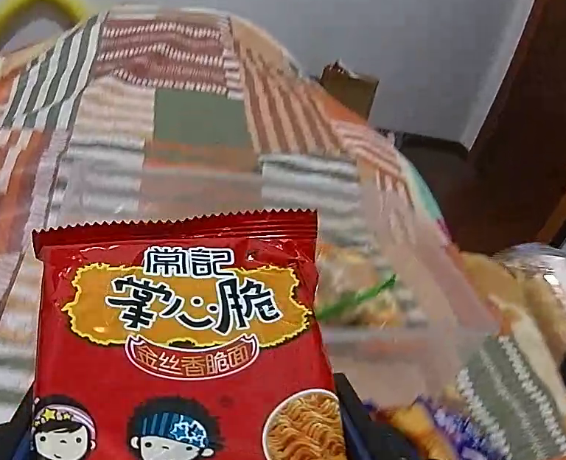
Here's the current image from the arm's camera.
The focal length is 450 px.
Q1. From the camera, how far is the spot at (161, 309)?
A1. I'd say 10.9 cm.

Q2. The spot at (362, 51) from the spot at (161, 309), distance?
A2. Straight line: 188.8 cm.

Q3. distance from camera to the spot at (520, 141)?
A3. Looks like 198.5 cm.

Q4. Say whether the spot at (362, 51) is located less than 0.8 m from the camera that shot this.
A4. no

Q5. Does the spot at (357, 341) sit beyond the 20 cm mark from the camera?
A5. yes

